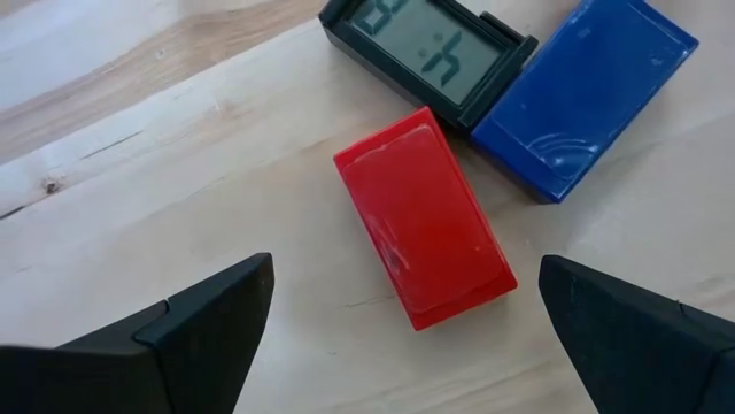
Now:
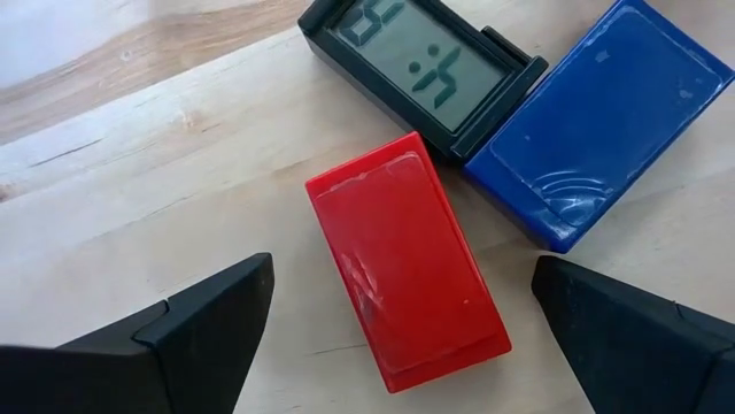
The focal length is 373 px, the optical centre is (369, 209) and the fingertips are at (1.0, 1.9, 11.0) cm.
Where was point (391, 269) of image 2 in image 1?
[411, 225]
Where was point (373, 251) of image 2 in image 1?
[395, 211]
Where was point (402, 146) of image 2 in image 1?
[416, 119]
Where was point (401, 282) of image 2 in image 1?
[420, 236]
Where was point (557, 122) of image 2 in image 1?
[547, 92]
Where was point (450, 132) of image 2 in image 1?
[456, 106]
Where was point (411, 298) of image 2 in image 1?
[430, 248]
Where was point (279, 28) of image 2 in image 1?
[298, 21]
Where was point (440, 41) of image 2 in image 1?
[443, 28]
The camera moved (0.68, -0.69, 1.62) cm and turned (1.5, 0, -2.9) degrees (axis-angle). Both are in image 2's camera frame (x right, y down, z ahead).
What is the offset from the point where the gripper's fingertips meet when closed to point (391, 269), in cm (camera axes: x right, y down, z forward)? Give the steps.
Match in image 1: (411, 225)
Lens distortion: small
With the camera's turn undone = (411, 225) rotated by (-1.5, 0, 2.9) degrees = (410, 237)
Shift in y = 237 - 269 = -32 px
Pixels from centre = 237 - 209 = 28 px
Depth = (focal length × move down - pixels from centre × move ahead) / shift = (373 × (-0.69) - 28 × 1.62) / (-32) = (-257.37 - 45.36) / (-32) = -302.73 / (-32) = 9.5 cm
Right of the camera = (x - centre x) × depth / focal length = (391 - 369) × 9.5 / 373 = 0.6 cm
Down from the camera = (y - centre y) × depth / focal length = (269 - 209) × 9.5 / 373 = 1.5 cm
Offset = (right, down, depth) - fingertips = (0.6, 1.5, 9.5) - (1.0, 1.9, 11.0) = (-0.4, -0.4, -1.5) cm
If I closed now, would that point be between the fingertips? yes
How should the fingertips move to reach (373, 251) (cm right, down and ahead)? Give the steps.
Match in image 1: (395, 211)
Lens distortion: small
With the camera's turn undone = (395, 211) rotated by (-1.5, 0, 2.9) degrees = (395, 222)
Shift in y = 222 - 251 = -29 px
Pixels from centre = 222 - 209 = 13 px
Depth = (focal length × move down - pixels from centre × move ahead) / shift = (373 × (-0.69) - 13 × 1.62) / (-29) = (-257.37 - 21.06) / (-29) = -278.43 / (-29) = 9.6 cm
Right of the camera = (x - centre x) × depth / focal length = (373 - 369) × 9.6 / 373 = 0.1 cm
Down from the camera = (y - centre y) × depth / focal length = (251 - 209) × 9.6 / 373 = 1.1 cm
Offset = (right, down, depth) - fingertips = (0.1, 1.1, 9.6) - (1.0, 1.9, 11.0) = (-0.9, -0.8, -1.4) cm
If I closed now, would that point be between the fingertips? maybe
